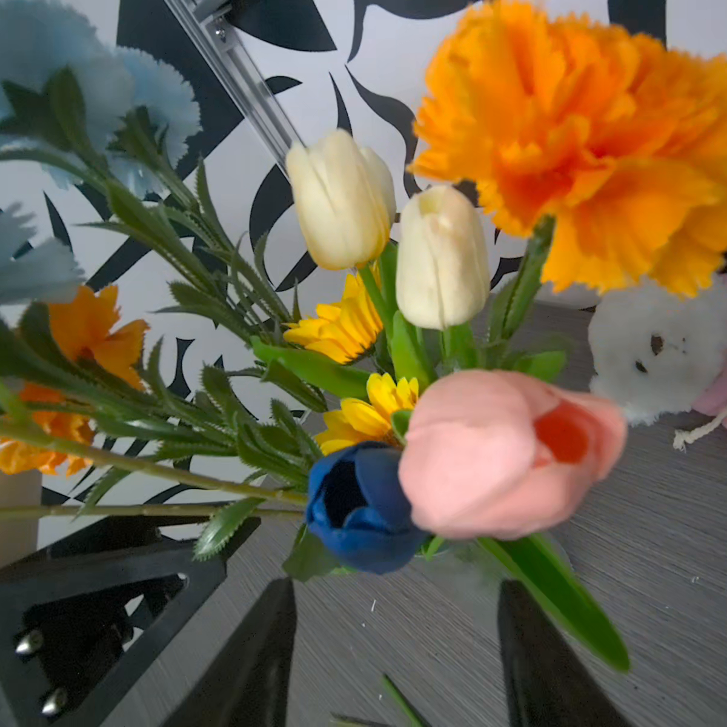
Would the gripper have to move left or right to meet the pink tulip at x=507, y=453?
Right.
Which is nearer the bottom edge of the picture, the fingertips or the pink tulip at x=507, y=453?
The fingertips.
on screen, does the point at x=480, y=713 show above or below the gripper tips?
Below.
